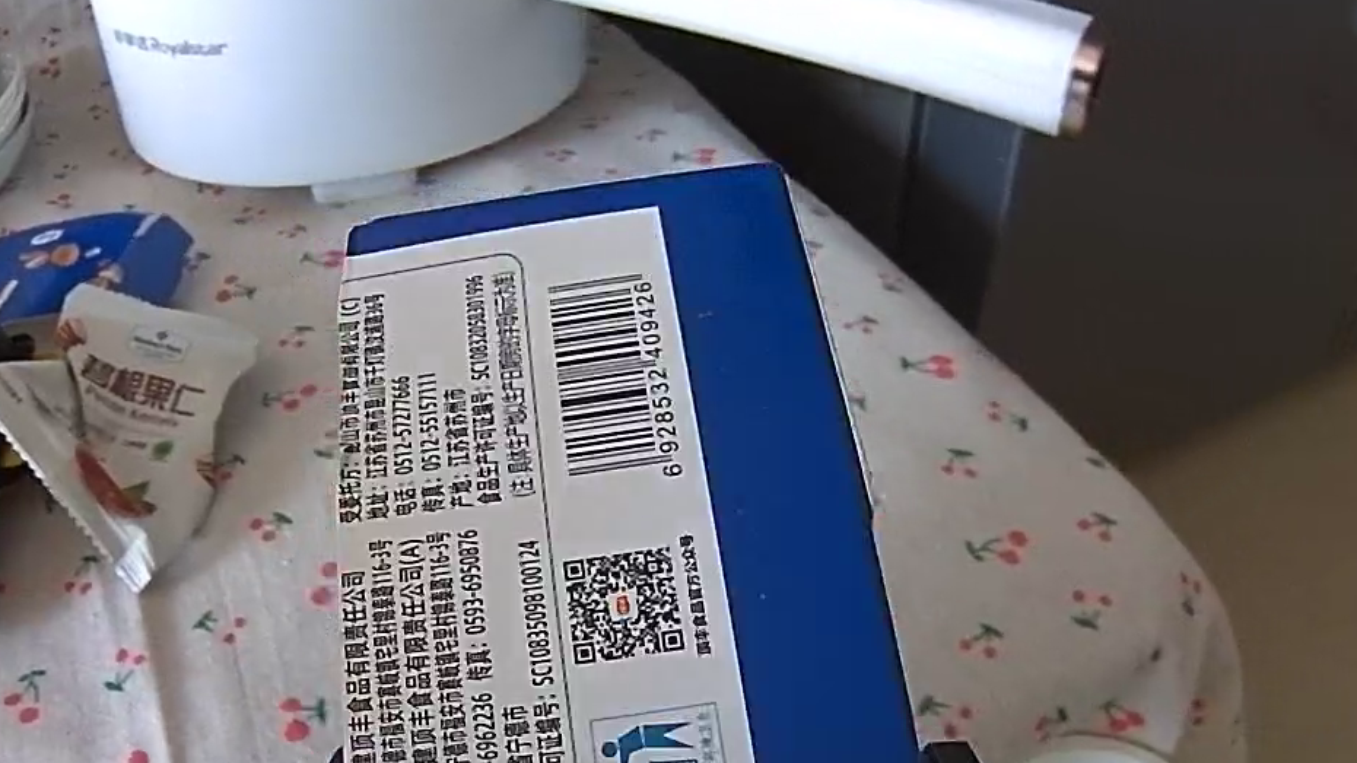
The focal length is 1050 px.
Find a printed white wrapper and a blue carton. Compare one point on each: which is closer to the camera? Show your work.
Printed white wrapper: pixel (113, 422), depth ≈ 28.2 cm
Blue carton: pixel (632, 738), depth ≈ 9.1 cm
Depths: 9.1 < 28.2
Answer: blue carton
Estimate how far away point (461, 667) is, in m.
0.095
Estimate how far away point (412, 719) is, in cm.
9.4
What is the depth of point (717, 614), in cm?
9.5
